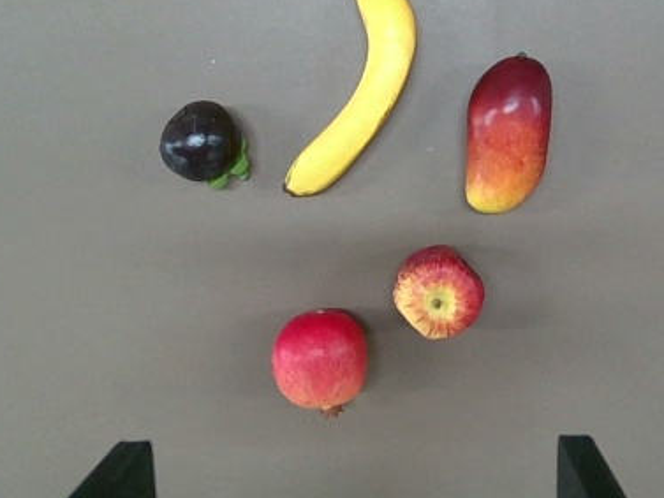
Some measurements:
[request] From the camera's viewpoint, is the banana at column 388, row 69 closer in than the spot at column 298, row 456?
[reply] Yes
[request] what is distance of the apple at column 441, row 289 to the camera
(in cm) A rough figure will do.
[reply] It's about 51 cm away.
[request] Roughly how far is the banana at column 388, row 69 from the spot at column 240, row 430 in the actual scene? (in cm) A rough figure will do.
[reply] The distance is about 34 cm.
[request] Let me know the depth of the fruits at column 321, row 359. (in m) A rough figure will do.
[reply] It's about 0.54 m away.
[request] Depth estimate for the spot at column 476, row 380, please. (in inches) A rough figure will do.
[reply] Somewhere near 23 in.
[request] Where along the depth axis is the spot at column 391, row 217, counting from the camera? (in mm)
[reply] About 563 mm from the camera.
